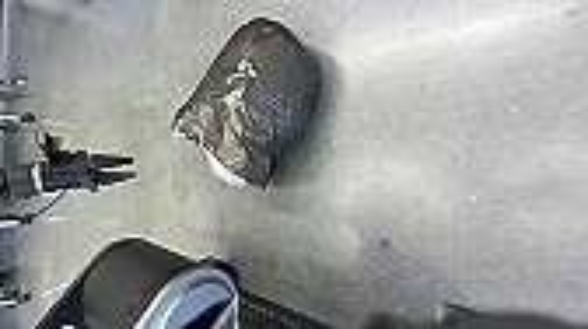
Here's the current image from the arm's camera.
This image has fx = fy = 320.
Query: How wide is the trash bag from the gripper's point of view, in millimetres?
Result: 232 mm.
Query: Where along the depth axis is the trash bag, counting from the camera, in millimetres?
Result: 610 mm.
